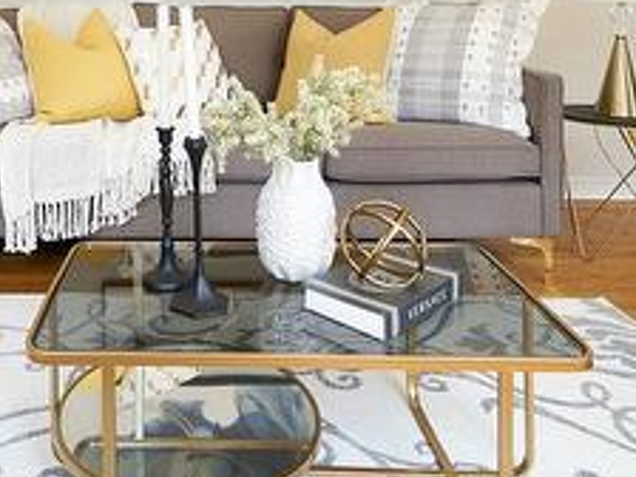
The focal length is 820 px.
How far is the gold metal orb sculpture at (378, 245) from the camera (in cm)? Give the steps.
Edge pixels: (382, 199), (382, 291)
Real size ≈ 16.9 cm
Size in pixels = 291 − 199 = 92 px
Distance from the camera = focal length × real size / size in pixels = 820 × 16.9 / 92 = 150.6 cm
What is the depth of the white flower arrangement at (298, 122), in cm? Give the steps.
Edge pixels: (207, 139), (388, 95)
Real size ≈ 34.0 cm
Size in pixels = √((388 − 207)² + (139 − 95)²) = 186 px
Distance from the camera = focal length × real size / size in pixels = 820 × 34.0 / 186 = 149.9 cm
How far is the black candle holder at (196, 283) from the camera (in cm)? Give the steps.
Edge pixels: (200, 136), (199, 317)
Real size ≈ 32.2 cm
Size in pixels = √((200 − 199)² + (317 − 136)²) = 181 px
Distance from the camera = focal length × real size / size in pixels = 820 × 32.2 / 181 = 145.9 cm
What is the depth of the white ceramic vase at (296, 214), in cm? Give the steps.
Edge pixels: (296, 160), (296, 283)
Real size ≈ 22.7 cm
Size in pixels = 283 − 160 = 123 px
Distance from the camera = focal length × real size / size in pixels = 820 × 22.7 / 123 = 151.3 cm
